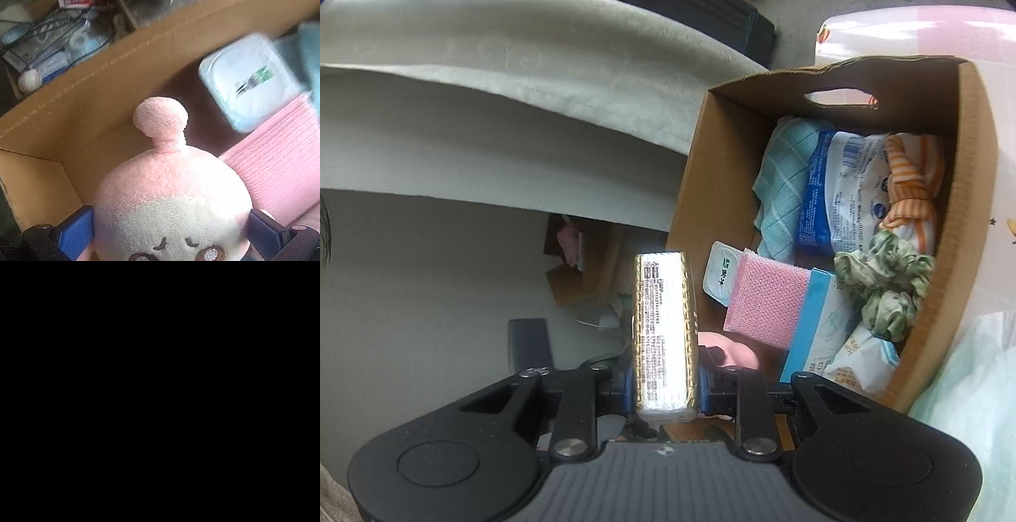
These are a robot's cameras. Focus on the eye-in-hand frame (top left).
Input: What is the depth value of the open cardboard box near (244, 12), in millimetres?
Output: Its depth is about 158 mm.
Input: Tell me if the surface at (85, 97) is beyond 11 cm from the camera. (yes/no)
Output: Yes.
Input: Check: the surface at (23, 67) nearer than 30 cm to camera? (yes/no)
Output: No.
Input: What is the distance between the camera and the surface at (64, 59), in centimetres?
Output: It's roughly 60.4 cm from the lens.
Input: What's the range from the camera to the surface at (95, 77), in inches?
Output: The surface at (95, 77) sits about 5.5 in away.
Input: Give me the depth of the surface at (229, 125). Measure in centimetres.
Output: I'd say 18.5 cm.
